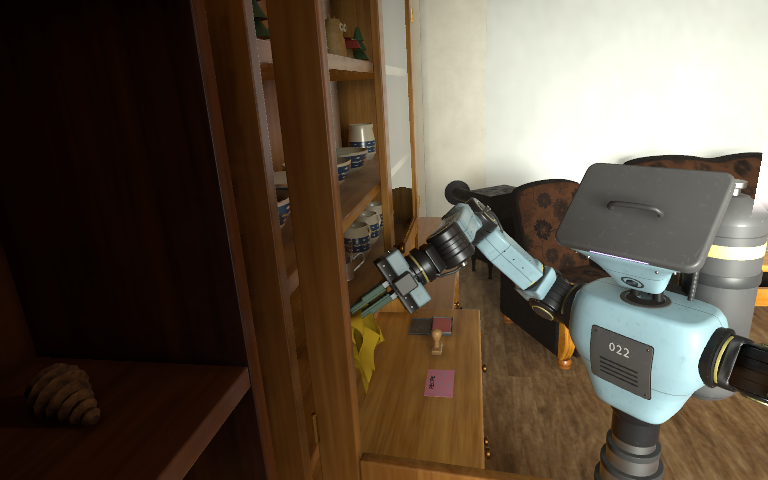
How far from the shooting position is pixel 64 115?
1.313ft

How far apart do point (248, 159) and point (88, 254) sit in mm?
168

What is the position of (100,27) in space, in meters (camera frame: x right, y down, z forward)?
(-0.218, -0.163, 0.372)

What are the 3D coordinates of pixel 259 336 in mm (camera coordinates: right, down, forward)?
(-139, 108, 542)

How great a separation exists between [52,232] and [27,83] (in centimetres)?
12.9

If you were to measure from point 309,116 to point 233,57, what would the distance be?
8.9cm

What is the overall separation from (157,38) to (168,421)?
11.57 inches

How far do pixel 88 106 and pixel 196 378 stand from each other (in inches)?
9.70

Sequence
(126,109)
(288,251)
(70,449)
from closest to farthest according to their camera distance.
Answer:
(70,449), (126,109), (288,251)

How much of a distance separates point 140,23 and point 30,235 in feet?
0.741

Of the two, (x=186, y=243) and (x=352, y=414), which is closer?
(x=186, y=243)

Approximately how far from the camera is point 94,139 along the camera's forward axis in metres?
0.402

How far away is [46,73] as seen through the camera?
1.284ft

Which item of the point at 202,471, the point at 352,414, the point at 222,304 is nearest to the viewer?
the point at 222,304

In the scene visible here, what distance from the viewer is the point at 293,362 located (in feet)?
1.813

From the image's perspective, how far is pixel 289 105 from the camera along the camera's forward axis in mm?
457

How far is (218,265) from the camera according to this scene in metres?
0.418

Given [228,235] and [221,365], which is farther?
[221,365]

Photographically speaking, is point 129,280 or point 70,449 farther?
point 129,280

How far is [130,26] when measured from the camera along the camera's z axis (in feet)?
1.206

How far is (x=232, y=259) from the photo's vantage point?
0.415 meters

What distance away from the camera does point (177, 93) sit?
377 mm

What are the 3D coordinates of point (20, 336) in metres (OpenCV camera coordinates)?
(-0.353, 0.094, 0.469)
